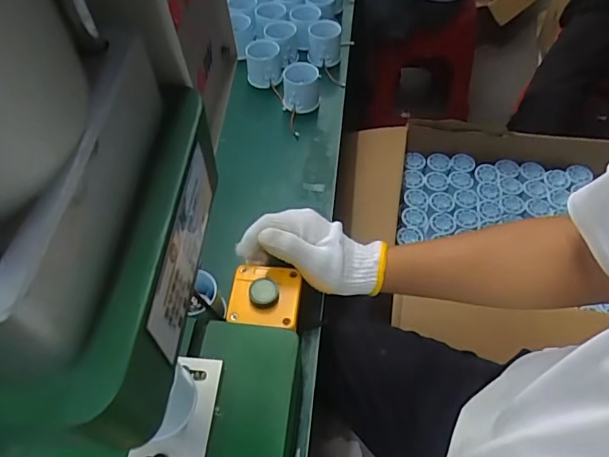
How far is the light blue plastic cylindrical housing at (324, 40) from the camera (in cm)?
75.1
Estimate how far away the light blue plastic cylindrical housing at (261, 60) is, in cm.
73.2
